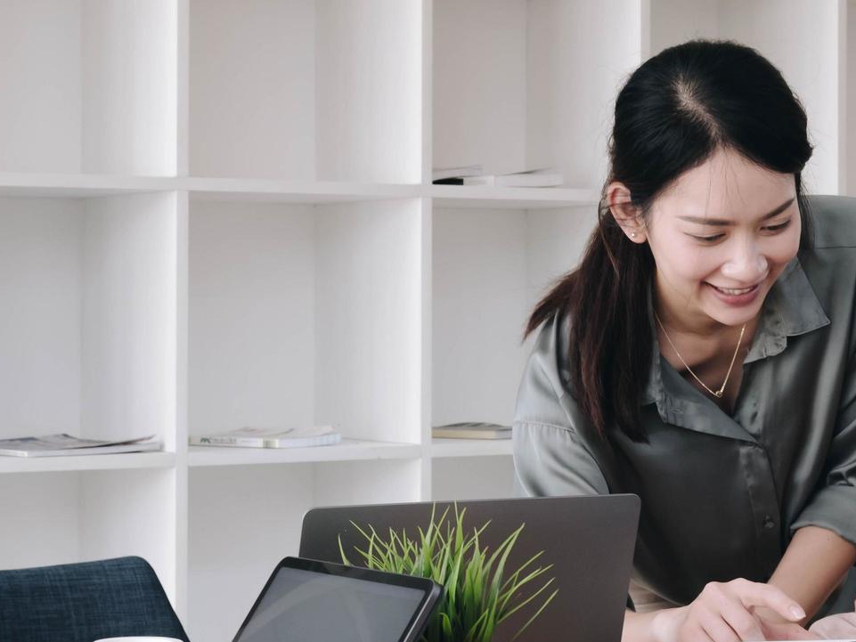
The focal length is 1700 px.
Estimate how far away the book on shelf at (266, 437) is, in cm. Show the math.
Edge pixels: (190, 439), (341, 436)
Actual span ~ 25.5 cm
Span in the image = sqrt((341 - 190)**2 + (439 - 436)**2) = 151 px
Distance = focal length * actual span / span in the image = 1700 * 25.5 / 151 = 287.1 cm
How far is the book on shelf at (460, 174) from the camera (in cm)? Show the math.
Edge pixels: (431, 178), (481, 174)
Actual span ~ 8.7 cm
Span in the image = sqrt((481 - 431)**2 + (178 - 174)**2) = 50 px
Distance = focal length * actual span / span in the image = 1700 * 8.7 / 50 = 295.8 cm
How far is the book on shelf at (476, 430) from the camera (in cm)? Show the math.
Edge pixels: (431, 431), (511, 431)
Actual span ~ 14.3 cm
Span in the image = 511 - 431 = 80 px
Distance = focal length * actual span / span in the image = 1700 * 14.3 / 80 = 303.9 cm
